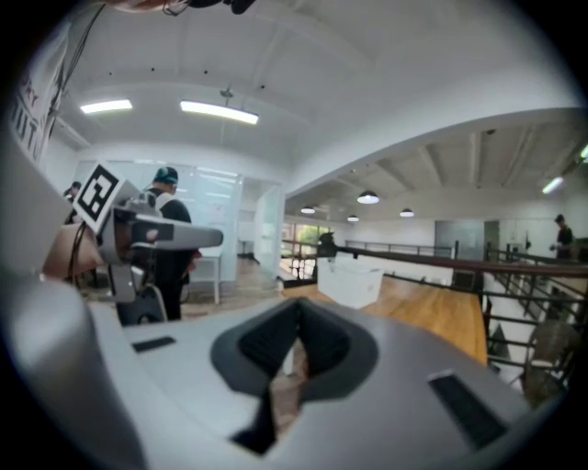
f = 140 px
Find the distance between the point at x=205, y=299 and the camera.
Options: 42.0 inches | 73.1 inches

73.1 inches

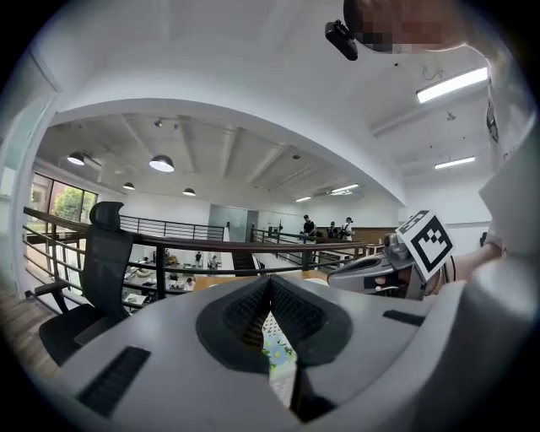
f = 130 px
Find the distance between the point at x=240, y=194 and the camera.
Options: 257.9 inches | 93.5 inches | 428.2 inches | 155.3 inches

257.9 inches

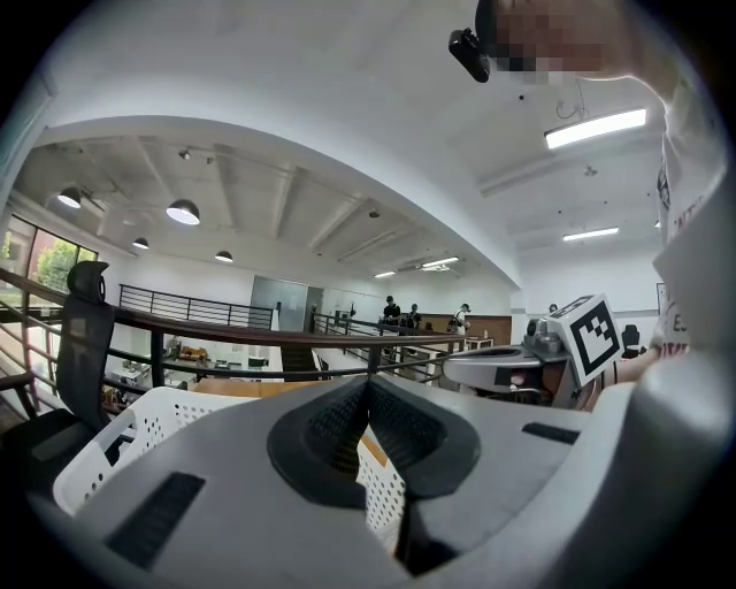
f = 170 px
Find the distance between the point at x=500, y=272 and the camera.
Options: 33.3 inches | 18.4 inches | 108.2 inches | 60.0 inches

108.2 inches

